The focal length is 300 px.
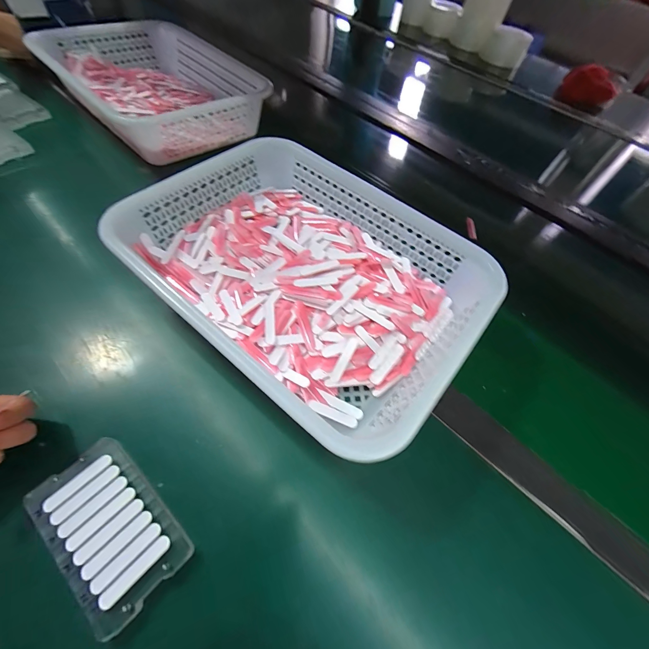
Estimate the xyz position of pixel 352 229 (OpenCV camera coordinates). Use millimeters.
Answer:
(37, -126, 402)

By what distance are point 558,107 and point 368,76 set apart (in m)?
0.627

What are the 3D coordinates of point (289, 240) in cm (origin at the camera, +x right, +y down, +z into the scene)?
(-4.4, -10.5, 38.4)

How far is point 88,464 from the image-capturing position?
0.251 m

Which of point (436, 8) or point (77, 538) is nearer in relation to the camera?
point (77, 538)

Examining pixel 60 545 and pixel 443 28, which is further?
pixel 443 28

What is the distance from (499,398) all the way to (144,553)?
1.187 ft

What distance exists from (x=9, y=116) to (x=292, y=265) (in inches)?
21.95

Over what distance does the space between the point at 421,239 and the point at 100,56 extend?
678 mm

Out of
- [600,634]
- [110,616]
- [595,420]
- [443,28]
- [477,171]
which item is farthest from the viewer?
[443,28]

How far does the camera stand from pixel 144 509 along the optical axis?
241 mm

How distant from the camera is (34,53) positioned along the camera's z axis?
45.9 cm

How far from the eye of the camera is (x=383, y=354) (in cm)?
32.7

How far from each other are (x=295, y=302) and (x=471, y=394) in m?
0.217

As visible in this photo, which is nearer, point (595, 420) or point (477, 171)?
point (595, 420)

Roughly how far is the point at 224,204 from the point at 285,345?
21.5 cm

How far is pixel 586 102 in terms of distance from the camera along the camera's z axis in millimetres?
842

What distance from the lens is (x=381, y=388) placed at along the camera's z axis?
0.318m

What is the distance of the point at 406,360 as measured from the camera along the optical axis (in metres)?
0.326

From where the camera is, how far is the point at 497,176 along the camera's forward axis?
1.909 ft

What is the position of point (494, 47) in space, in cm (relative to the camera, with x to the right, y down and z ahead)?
(50.9, -83.2, 91.4)

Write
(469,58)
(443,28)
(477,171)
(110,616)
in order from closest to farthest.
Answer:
(110,616) → (477,171) → (469,58) → (443,28)

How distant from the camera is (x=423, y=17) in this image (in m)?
1.049
